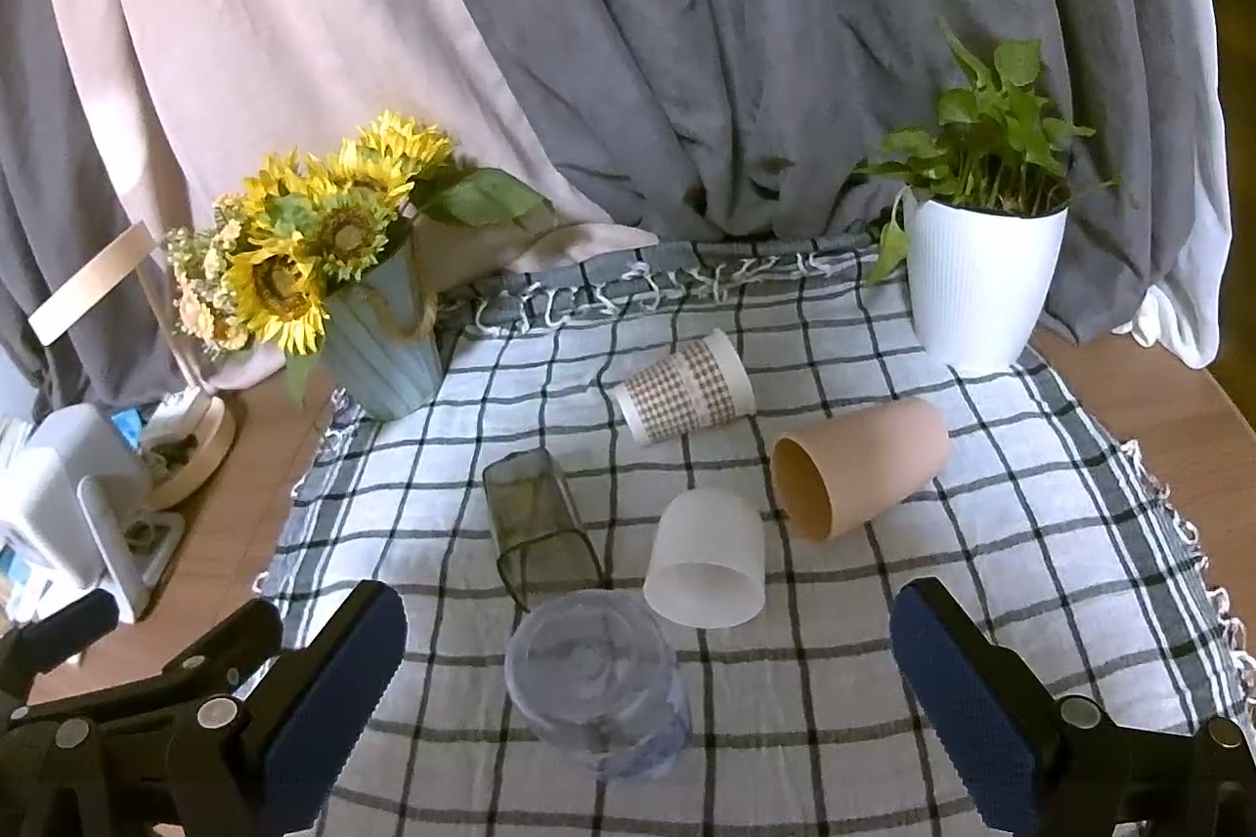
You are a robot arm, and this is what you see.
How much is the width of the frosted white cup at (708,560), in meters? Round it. 0.06 meters.
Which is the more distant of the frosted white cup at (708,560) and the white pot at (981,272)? The white pot.
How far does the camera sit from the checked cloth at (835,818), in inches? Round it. 10 inches.
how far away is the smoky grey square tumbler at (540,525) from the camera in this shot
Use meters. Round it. 0.34 meters.
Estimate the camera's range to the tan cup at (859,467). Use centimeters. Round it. 34 centimeters.
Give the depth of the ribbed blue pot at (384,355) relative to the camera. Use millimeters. 516 millimeters.
